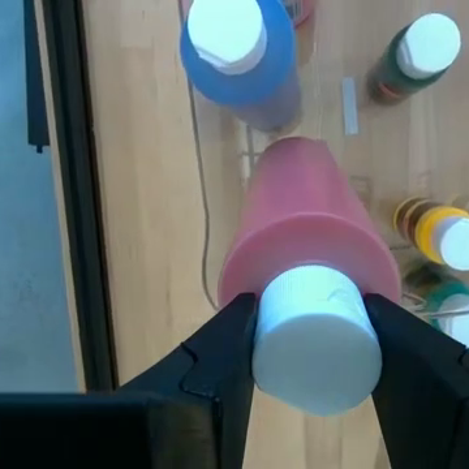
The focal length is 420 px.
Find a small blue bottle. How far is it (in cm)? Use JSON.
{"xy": [236, 34], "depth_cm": 14.9}
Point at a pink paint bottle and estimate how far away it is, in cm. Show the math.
Location: (309, 258)
Opposite edges: (228, 254), (398, 298)
Size in the image = √((398 − 228)² + (298 − 254)²) = 176 px
Physical size ≈ 4.5 cm
Depth = focal length × physical size ÷ size in the image = 420 × 4.5 ÷ 176 = 10.7 cm
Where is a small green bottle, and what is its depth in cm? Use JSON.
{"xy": [418, 56], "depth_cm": 20.4}
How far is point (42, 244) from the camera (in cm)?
121.2
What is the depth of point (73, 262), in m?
0.326
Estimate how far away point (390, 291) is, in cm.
10.8
